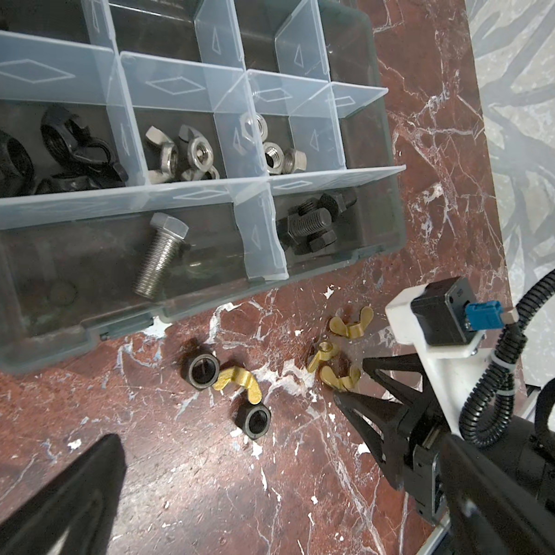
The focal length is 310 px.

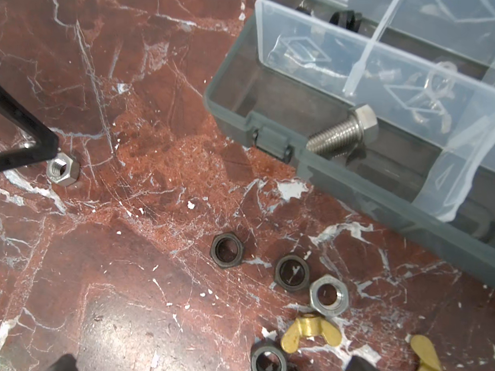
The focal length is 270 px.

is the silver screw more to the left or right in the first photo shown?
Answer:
Left.
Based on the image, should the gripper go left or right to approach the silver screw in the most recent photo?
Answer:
Right.
